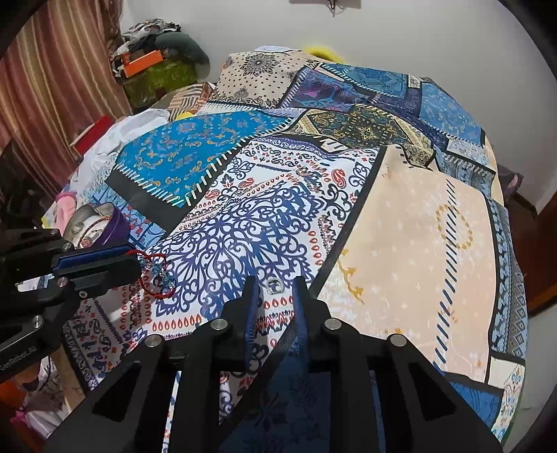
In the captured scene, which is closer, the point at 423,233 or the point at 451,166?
the point at 423,233

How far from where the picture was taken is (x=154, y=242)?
0.198 m

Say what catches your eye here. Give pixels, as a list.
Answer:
- striped curtain [52, 91]
- small silver ring [273, 285]
- bracelet [156, 275]

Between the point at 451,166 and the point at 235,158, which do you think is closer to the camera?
the point at 235,158

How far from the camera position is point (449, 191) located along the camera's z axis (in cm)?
18.4

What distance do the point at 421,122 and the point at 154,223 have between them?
0.544 metres

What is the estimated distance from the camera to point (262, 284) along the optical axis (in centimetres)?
12.7

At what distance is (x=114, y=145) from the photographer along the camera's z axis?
1.932 feet

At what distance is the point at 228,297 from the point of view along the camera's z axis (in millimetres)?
120

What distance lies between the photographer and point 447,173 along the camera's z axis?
253 mm

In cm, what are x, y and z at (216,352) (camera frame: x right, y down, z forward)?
(-1.9, 4.2, 6.5)

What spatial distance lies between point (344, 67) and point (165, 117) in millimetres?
769

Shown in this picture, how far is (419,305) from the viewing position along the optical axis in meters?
0.121

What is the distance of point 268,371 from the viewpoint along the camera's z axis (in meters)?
0.094

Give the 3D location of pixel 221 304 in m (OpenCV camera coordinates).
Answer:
(-0.029, 0.043, 0.117)

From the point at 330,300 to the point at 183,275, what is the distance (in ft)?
0.304

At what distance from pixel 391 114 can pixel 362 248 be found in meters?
0.330

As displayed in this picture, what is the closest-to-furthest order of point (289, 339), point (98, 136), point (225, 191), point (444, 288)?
point (289, 339), point (444, 288), point (225, 191), point (98, 136)
